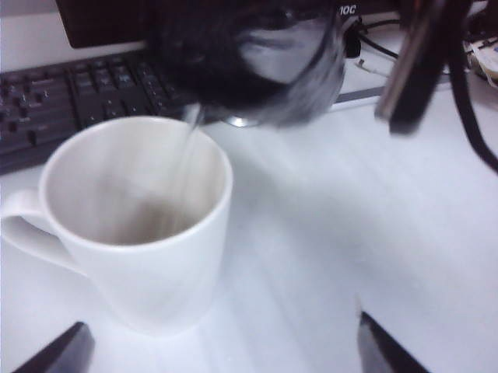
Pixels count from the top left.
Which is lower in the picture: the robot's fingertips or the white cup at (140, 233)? The robot's fingertips.
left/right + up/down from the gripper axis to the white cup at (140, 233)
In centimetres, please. 6.8 cm left, then 6.1 cm down.
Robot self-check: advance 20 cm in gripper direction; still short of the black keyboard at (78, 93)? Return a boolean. True
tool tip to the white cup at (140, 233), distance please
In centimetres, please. 15.5 cm.
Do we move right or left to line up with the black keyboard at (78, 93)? Left.
